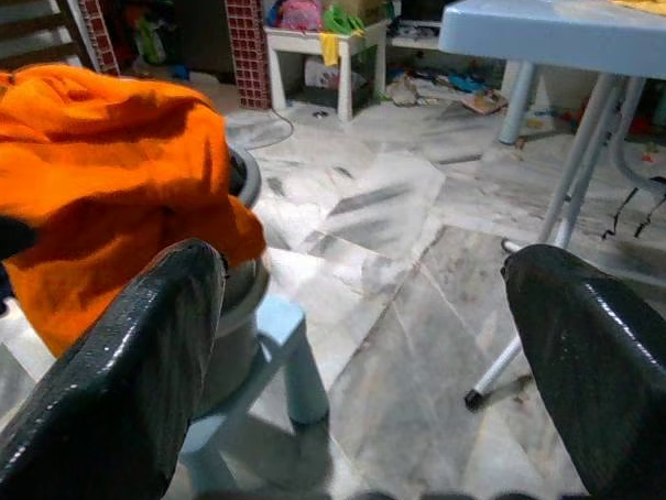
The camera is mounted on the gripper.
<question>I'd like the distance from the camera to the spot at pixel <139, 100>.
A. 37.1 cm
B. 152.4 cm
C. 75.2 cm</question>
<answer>A</answer>
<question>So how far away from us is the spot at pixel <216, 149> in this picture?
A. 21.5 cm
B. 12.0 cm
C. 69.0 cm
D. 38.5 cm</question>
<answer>D</answer>
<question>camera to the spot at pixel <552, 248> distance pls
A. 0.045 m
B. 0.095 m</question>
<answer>B</answer>
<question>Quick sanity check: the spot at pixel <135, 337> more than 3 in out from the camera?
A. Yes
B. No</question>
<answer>B</answer>
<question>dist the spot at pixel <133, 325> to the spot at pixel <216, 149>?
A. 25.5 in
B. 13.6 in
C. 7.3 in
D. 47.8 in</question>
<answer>B</answer>
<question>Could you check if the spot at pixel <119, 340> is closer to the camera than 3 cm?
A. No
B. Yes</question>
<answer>A</answer>
